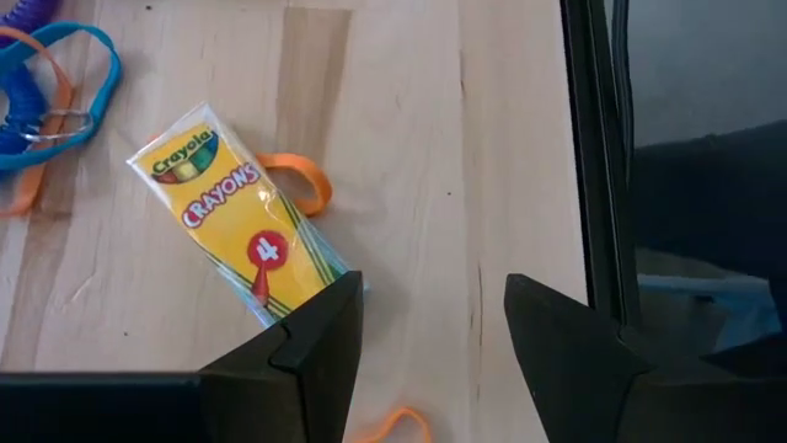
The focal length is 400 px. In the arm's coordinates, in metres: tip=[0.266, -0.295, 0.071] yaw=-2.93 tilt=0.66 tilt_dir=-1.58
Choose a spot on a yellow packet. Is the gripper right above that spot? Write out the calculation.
Yellow packet: pixel (268, 251)
Spot straight below the gripper: (399, 310)
Error right in the picture: about -0.051 m
Error up in the picture: about 0.019 m
Picture right, in the arm's axes = (cos(yaw), sin(yaw)) = (cos(-2.93), sin(-2.93)) = (-0.978, -0.210)
Picture up, in the arm's axes = (-sin(yaw), cos(yaw)) = (0.210, -0.978)
Move = error right * picture right + error up * picture up = -0.051 * (-0.978, -0.210) + 0.019 * (0.210, -0.978) = (0.054, -0.008) m
New position = tip + move = (0.266, -0.295) + (0.054, -0.008) = (0.320, -0.303) m
Distance to move = sqrt(0.054^2 + (-0.008)^2) = 0.055 m
Lined up (within 0.02 m)? 0.055 >= 0.02, so no
